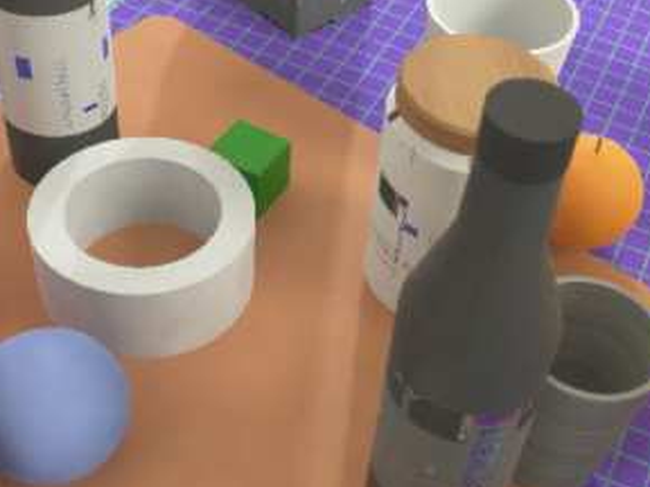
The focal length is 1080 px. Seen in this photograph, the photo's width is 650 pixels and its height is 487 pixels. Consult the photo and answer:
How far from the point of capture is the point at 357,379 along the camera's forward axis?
1.745ft

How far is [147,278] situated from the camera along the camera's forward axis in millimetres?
505

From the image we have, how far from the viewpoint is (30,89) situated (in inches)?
21.93

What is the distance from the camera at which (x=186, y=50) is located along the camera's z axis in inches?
27.70

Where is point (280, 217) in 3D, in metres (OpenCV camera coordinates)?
(-0.024, -0.014, 0.605)

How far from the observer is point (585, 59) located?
0.733 m

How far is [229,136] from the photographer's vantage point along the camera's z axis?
597 mm

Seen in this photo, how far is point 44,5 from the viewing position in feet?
1.710

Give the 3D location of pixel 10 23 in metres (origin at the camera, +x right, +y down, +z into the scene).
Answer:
(-0.150, -0.105, 0.530)

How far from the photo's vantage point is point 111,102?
1.943 feet

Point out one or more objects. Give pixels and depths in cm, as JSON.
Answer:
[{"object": "ball", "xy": [50, 404], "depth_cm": 43.9}, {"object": "bottle", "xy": [475, 337], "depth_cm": 35.9}]
